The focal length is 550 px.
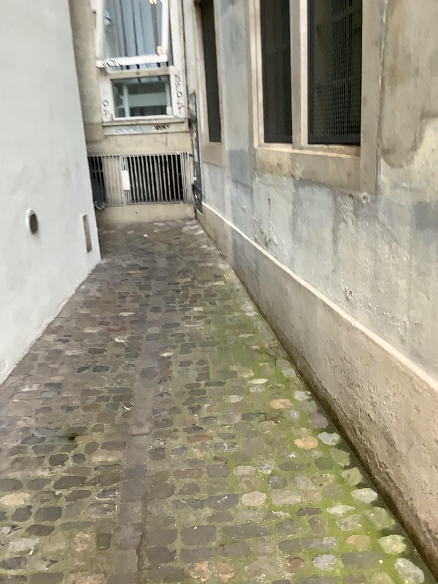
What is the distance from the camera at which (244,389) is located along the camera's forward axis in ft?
8.82

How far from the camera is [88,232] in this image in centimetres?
478

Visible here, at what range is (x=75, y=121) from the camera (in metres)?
4.68

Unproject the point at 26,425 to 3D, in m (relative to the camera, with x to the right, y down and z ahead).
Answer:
(-0.87, 0.60, 2.48)

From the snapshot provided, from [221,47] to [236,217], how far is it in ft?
3.96

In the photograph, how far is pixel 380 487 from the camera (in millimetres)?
1935

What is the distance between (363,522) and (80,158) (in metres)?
3.86

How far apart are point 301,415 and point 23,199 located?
206cm

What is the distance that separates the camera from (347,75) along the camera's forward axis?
204 cm

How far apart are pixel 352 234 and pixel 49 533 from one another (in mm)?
1496

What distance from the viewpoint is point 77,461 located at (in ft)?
7.33

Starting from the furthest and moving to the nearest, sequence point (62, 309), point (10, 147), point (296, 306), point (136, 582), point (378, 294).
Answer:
point (62, 309), point (10, 147), point (296, 306), point (378, 294), point (136, 582)

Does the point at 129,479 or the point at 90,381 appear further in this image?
the point at 90,381

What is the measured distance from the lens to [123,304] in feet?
12.6

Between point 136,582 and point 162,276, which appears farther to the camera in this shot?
point 162,276

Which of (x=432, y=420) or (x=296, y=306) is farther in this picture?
(x=296, y=306)

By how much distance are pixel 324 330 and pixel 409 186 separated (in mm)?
963

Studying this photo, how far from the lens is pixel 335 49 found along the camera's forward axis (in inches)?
85.6

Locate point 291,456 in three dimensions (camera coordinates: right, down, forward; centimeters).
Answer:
(29, 66, 219)

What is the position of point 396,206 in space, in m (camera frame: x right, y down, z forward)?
(0.54, -0.26, 1.65)

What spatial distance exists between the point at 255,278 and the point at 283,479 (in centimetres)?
174

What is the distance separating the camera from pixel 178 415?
8.26 feet

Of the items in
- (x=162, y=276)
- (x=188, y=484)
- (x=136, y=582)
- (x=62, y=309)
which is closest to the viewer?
(x=136, y=582)
